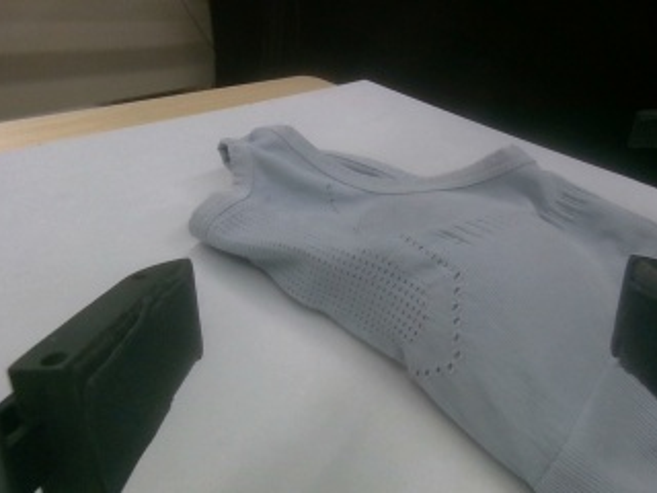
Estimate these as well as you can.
Tell me how far into the scene point 598,383 sits, measured from the camera. Report lengths in inches. Reply in plain English. 6.8 inches or so.
Range to point 372,202, in inches? Reply in plain English. Its depth is about 11.1 inches.
In terms of distance from the camera, by what margin does point 220,70 exceed point 296,385, in inches? Reply in plain English. Point 220,70 is 57.6 inches farther back.
Say which is more distant from the camera: point 337,173 or point 317,327. Reply in plain English. point 337,173
